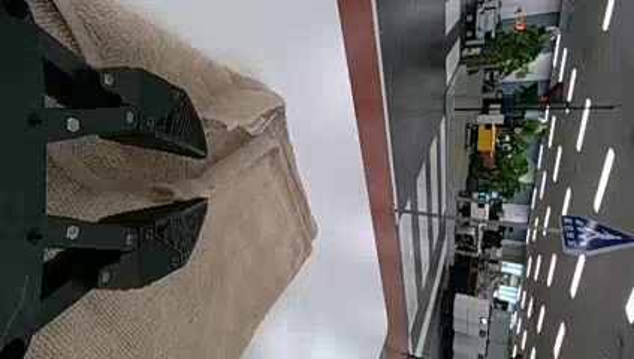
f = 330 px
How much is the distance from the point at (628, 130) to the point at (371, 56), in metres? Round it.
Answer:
4.66 m
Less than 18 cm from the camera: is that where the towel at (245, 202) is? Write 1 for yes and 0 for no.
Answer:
0
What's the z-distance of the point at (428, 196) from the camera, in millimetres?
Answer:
5323 mm
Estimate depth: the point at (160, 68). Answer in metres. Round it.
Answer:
0.22 m
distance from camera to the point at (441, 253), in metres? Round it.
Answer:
6.91 m
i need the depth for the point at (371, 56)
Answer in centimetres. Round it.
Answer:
280 cm
